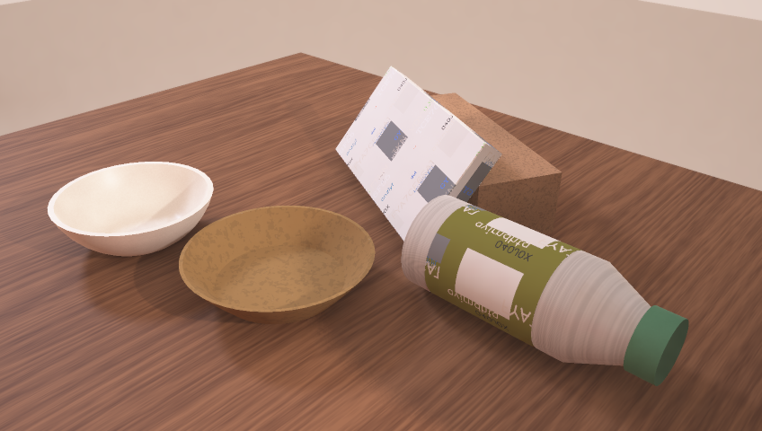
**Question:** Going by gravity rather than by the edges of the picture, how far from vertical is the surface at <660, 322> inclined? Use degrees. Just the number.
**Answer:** 75

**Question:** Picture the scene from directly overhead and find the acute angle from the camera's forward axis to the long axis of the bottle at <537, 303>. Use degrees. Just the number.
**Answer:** 47

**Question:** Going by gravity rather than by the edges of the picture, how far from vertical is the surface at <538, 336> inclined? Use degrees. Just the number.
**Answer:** 11

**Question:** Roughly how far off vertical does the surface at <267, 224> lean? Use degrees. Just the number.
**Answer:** 39

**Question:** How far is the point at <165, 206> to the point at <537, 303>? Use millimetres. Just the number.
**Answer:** 237

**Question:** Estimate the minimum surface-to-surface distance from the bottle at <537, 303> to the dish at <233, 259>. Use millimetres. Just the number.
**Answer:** 14

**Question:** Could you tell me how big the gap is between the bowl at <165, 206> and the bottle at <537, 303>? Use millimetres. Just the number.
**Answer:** 115

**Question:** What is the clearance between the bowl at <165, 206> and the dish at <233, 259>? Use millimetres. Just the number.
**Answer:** 8

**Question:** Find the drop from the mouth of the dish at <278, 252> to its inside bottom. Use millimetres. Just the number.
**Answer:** 17

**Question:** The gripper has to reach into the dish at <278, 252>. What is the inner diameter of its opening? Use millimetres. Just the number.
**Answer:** 94

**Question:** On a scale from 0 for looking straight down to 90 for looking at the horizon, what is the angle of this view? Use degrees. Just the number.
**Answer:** 60

